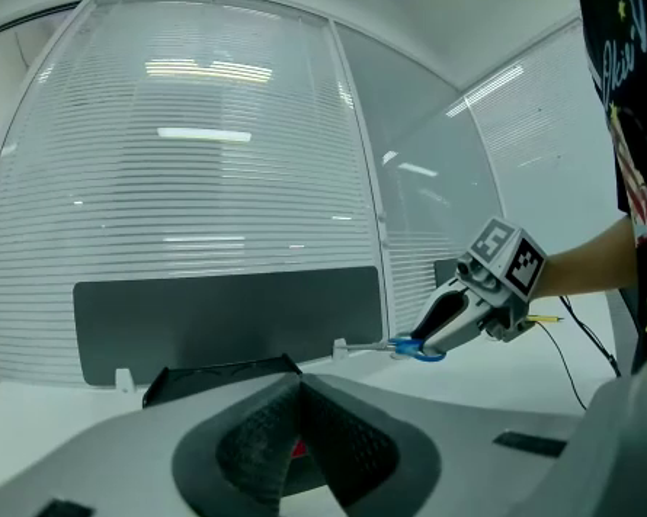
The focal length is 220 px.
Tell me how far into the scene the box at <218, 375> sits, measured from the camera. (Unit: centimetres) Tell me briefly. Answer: The camera is separated from the box at <218, 375> by 32.6 centimetres.
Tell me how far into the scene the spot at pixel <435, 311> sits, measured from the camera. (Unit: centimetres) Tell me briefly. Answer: The camera is separated from the spot at pixel <435, 311> by 29.5 centimetres.
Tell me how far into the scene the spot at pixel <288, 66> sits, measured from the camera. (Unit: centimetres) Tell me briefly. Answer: The camera is separated from the spot at pixel <288, 66> by 69.7 centimetres.
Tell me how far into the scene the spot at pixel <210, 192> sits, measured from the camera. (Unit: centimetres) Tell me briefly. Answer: The camera is separated from the spot at pixel <210, 192> by 51.1 centimetres.
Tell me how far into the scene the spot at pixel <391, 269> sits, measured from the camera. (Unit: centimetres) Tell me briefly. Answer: The camera is separated from the spot at pixel <391, 269> by 74.1 centimetres.
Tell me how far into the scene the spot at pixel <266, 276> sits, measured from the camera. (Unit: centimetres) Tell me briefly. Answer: The camera is separated from the spot at pixel <266, 276> by 50.8 centimetres.
